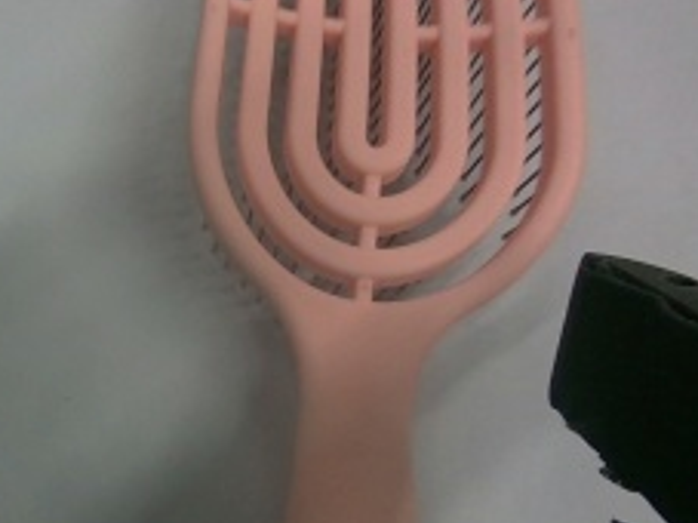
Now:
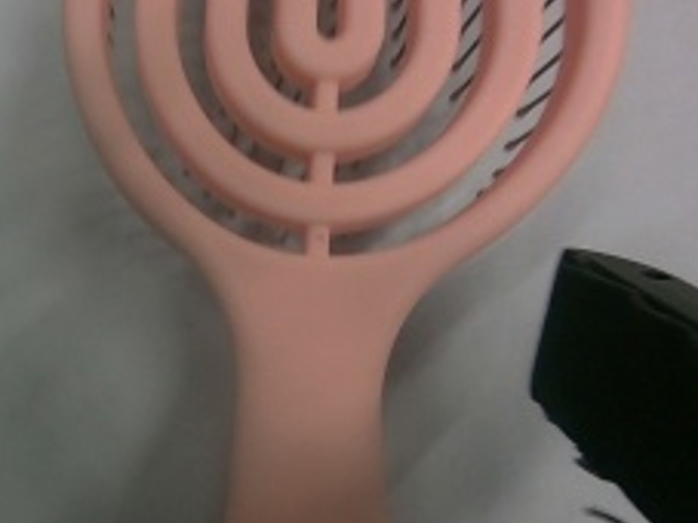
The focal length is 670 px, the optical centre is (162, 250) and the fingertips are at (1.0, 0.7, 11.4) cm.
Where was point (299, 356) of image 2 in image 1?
[350, 376]
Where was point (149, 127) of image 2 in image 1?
[244, 199]
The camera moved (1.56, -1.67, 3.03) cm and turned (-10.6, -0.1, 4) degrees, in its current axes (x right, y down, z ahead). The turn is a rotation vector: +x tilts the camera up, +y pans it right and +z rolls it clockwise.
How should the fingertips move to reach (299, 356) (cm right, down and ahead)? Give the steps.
Match in image 1: (350, 376)
Lens distortion: small
Corrected for the turn = (350, 376) rotated by (10.6, 0.1, -4) degrees = (352, 238)
Disparity in y = 238 - 356 = -118 px
Pixels from centre = 238 - 250 = -12 px
Depth = (focal length * move down - pixels from centre * move ahead) / disparity = (670 * (-1.67) - (-12) * 3.03) / (-118) = (-1118.9 - (-36.36)) / (-118) = -1082.54 / (-118) = 9.2 cm
Right of the camera = (x - centre x) * depth / focal length = (299 - 162) * 9.2 / 670 = 1.9 cm
Down from the camera = (y - centre y) * depth / focal length = (356 - 250) * 9.2 / 670 = 1.5 cm
Offset = (right, down, depth) - fingertips = (1.9, 1.5, 9.2) - (1.0, 0.7, 11.4) = (0.9, 0.8, -2.2) cm
Would the fingertips close on that exact spot? yes
